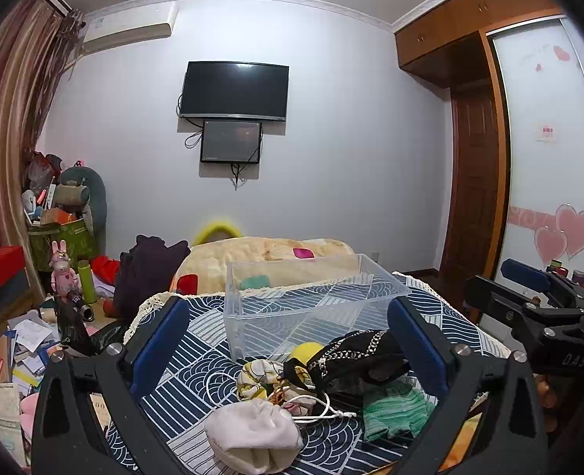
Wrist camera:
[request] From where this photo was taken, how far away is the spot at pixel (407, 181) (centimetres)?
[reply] 193.6 cm
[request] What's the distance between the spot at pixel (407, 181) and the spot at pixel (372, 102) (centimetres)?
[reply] 76.6 cm
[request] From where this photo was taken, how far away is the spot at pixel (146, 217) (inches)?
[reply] 57.7 in
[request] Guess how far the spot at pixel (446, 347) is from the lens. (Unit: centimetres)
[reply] 6.9 cm
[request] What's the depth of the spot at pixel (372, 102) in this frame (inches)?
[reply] 66.2 in
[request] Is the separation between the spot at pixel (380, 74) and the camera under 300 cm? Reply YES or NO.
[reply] YES
